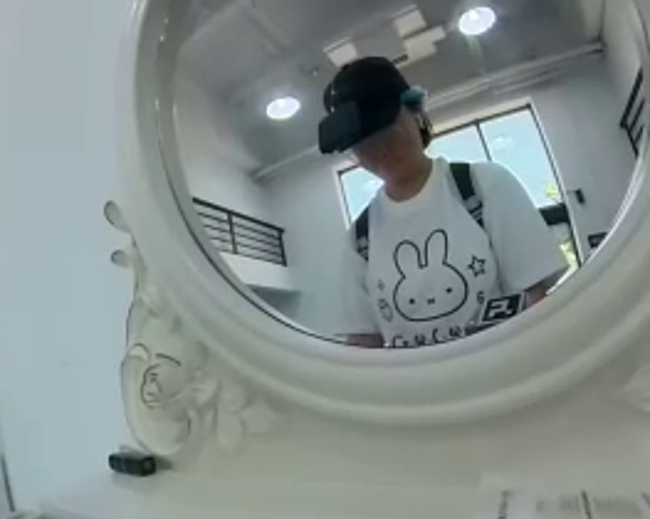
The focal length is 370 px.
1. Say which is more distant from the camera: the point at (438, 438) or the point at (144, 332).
the point at (144, 332)
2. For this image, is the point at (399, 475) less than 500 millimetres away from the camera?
Yes
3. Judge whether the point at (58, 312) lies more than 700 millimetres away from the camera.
No
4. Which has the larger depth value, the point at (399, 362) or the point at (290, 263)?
The farther one is the point at (290, 263).
